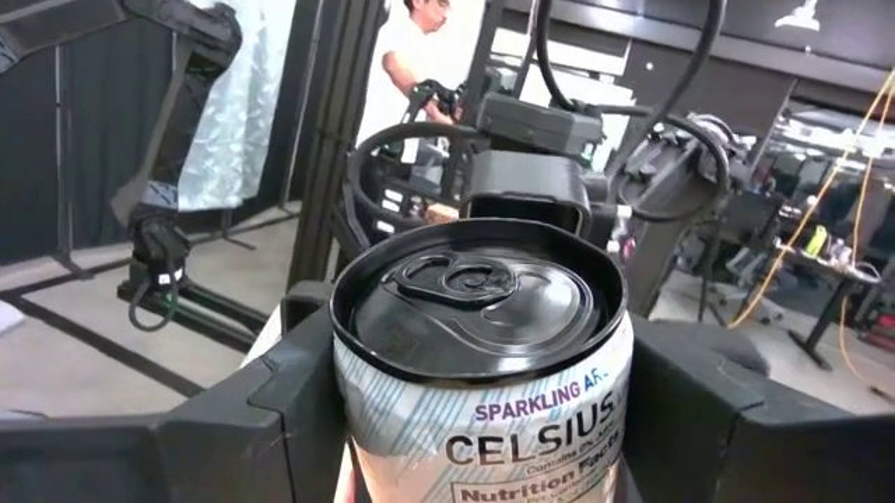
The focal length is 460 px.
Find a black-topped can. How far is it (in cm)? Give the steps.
Location: (483, 322)
Edge pixels: (336, 360), (629, 360)
Span in pixels = 629 - 336 = 293 px
Actual span ≈ 5.0 cm
Distance from the camera = focal length * actual span / span in pixels = 460 * 5.0 / 293 = 7.8 cm
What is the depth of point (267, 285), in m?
2.453
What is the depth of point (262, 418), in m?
0.058
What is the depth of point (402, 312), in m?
0.084
